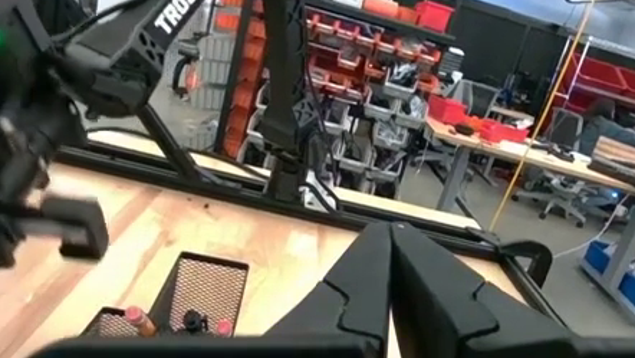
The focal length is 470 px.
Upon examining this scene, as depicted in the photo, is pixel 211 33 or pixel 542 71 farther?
pixel 542 71

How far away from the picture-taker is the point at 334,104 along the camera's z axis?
7.834ft

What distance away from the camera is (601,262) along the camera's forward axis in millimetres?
3033

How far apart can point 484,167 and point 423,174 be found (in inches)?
32.72

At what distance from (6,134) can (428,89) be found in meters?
2.205

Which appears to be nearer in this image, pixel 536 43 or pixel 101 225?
pixel 101 225

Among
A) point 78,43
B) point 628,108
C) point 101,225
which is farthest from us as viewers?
point 628,108

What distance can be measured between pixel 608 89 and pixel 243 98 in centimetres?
343.6

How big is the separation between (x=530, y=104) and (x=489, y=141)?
257.9 cm

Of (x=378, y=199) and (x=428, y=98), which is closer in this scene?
(x=378, y=199)

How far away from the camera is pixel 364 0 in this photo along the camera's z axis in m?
2.257

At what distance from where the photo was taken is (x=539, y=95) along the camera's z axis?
179.62 inches

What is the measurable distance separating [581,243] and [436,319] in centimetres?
395.2

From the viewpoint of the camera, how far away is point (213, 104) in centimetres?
284.2

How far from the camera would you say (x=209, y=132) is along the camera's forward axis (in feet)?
9.492

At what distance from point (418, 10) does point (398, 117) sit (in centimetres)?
57.7

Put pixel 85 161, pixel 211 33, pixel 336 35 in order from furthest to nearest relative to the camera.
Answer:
pixel 211 33 → pixel 336 35 → pixel 85 161

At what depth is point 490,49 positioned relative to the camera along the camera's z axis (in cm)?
457.5

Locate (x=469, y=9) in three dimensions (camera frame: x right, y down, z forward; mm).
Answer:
(1556, -1738, 4595)

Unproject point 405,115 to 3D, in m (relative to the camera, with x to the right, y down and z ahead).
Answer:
(0.443, -0.316, 2.279)

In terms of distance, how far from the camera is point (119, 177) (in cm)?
70.1

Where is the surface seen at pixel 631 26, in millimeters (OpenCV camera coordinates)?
(3329, -1613, 4639)

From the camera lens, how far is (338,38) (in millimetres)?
2275
